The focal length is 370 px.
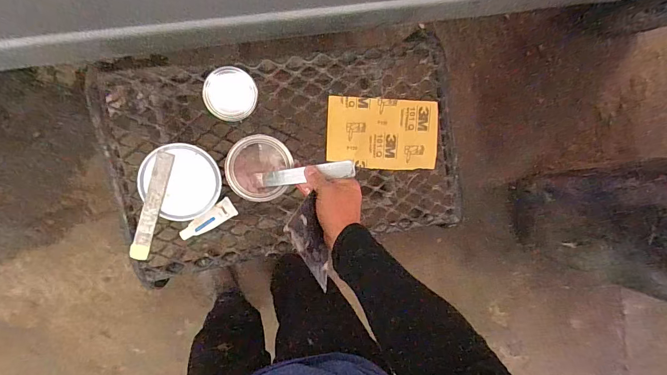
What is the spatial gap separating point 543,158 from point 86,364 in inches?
69.23

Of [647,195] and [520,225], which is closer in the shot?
[647,195]

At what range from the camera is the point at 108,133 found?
63.7 centimetres

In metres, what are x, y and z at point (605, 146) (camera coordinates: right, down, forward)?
(1.136, -0.170, 1.531)

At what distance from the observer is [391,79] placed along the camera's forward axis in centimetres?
72.9

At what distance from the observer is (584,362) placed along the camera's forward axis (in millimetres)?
1465

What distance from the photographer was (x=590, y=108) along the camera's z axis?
1.407 meters

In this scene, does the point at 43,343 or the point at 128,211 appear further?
the point at 43,343

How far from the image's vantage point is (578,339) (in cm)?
147.2

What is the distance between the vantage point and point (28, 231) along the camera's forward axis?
3.589 ft

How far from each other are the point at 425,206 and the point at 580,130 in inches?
41.56

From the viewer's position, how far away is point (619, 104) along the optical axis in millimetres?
1427

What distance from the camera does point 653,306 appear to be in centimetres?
149.3

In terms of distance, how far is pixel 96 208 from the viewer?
3.668 feet

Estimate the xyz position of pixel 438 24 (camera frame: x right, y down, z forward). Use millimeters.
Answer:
(364, -563, 1269)

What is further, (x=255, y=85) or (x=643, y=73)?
(x=643, y=73)

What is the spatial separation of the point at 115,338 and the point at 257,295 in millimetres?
478

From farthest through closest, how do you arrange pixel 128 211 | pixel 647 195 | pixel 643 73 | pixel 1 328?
pixel 643 73
pixel 1 328
pixel 647 195
pixel 128 211

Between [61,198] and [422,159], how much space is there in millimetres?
1063

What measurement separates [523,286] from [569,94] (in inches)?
29.28

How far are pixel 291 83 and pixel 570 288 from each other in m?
1.428

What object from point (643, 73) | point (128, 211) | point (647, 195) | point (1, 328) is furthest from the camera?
point (643, 73)

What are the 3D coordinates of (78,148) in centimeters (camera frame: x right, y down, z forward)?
(-75.9, -11.5, 108.8)
